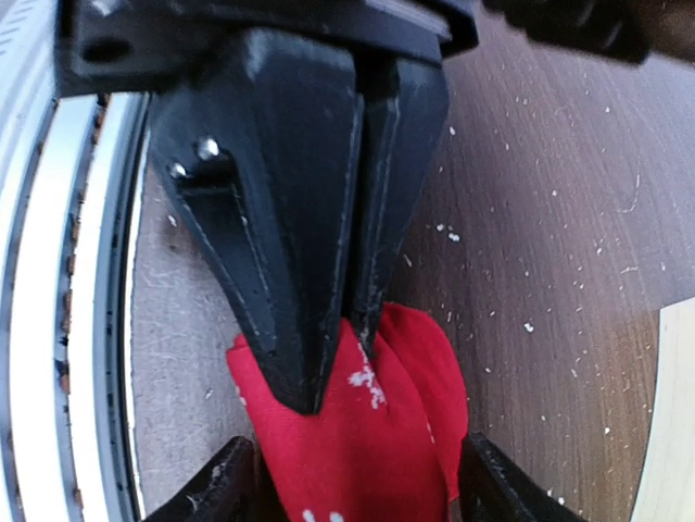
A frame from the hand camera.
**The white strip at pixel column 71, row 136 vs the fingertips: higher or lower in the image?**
higher

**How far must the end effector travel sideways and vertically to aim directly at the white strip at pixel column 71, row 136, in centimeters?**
left 12.7 cm / up 8.7 cm

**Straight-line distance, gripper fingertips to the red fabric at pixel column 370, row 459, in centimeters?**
1.8 cm

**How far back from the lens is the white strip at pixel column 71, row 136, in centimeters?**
12.5 cm

